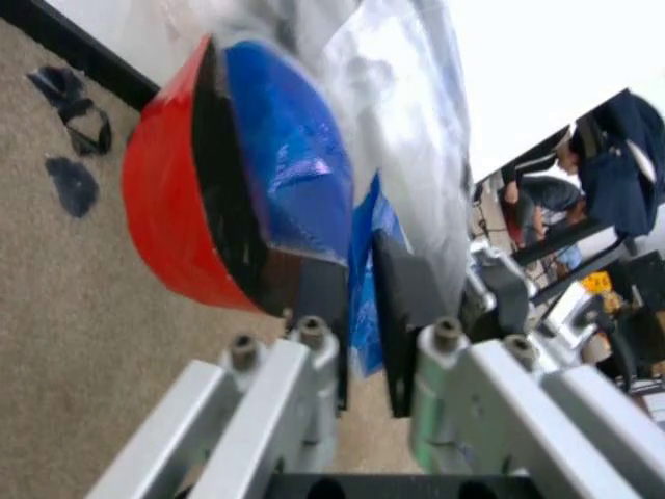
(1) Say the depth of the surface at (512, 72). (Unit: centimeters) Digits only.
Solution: 53.8
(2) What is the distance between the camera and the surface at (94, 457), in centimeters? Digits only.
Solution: 36.1
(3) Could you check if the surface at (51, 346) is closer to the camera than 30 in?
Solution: yes
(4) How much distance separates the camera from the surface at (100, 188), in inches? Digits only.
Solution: 17.5
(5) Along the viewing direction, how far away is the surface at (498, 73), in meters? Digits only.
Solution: 0.537
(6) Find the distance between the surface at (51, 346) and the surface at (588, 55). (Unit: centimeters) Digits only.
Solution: 79.4
